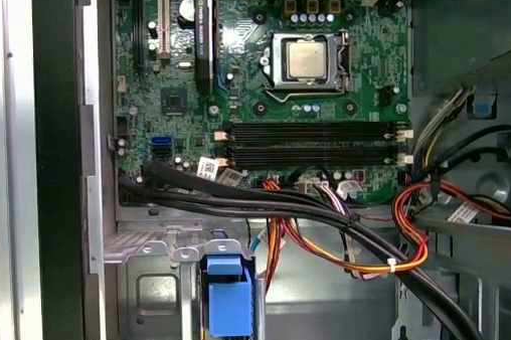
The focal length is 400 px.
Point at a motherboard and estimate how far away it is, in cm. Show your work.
Pixel: (261, 70)
Endpoints: (115, 82), (407, 82)
Apparent span = 407 − 115 = 292 px
Real span ≈ 24.4 cm
Depth = focal length × real span / apparent span = 400 × 24.4 / 292 = 33.4 cm
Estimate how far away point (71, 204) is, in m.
0.173
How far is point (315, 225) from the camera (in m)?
0.350
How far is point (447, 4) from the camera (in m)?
0.293
